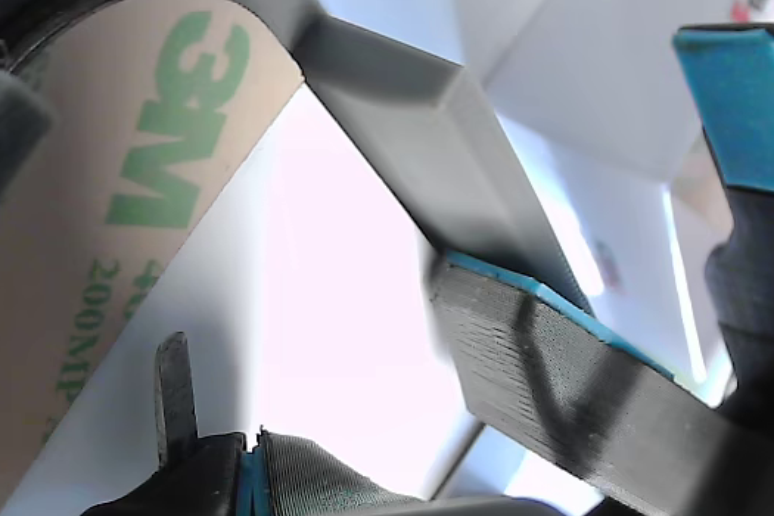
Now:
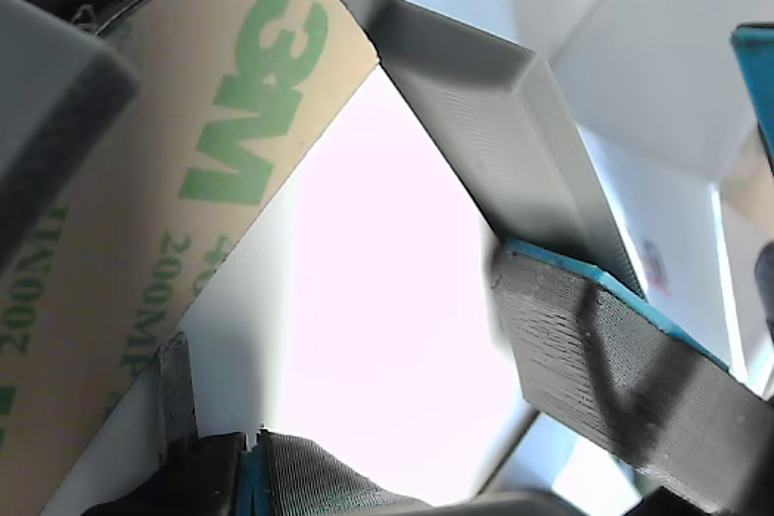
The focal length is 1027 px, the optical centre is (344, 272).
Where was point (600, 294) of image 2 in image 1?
[537, 306]
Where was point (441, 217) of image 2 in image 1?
[375, 232]
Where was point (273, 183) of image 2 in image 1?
[201, 205]
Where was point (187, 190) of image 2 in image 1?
[114, 217]
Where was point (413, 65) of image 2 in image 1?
[339, 83]
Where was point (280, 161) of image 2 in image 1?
[207, 183]
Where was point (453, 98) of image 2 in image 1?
[380, 114]
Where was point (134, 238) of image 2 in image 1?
[62, 265]
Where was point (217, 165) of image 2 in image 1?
[142, 191]
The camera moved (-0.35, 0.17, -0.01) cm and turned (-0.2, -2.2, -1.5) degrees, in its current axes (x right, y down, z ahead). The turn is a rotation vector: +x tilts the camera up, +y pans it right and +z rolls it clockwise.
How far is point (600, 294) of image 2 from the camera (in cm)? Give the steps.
Match in image 1: (537, 306)
Lens distortion: too large to triangulate
Estimated depth ≈ 12.9 cm
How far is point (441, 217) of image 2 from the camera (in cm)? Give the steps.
Match in image 1: (375, 232)
Lens distortion: small
Without the rotation = (375, 232) rotated by (0.2, 2.2, 1.5) degrees = (416, 230)
Parallax in x = 416 - 441 = -25 px
Pixels from centre = 416 - 344 = 72 px
Depth = (focal length * move right - pixels from centre * move ahead) / parallax = (1027 * (-0.35) - 72 * (-0.01)) / (-25) = (-359.45 - (-0.72)) / (-25) = -358.73 / (-25) = 14.3 cm
